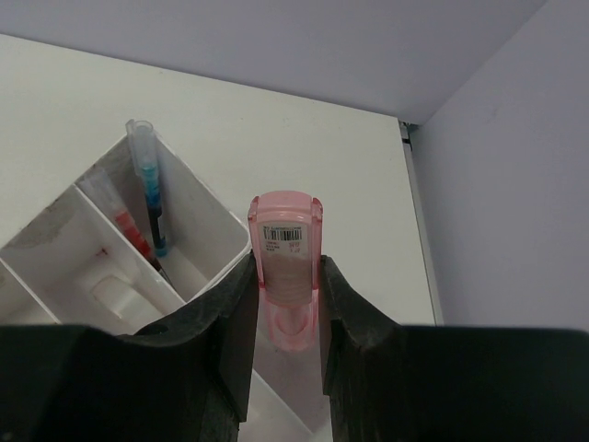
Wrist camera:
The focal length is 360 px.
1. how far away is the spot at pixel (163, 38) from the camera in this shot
35.7 centimeters
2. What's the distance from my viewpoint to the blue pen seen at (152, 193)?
23.7 centimeters
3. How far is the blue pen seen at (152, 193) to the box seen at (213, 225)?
4.9 centimeters
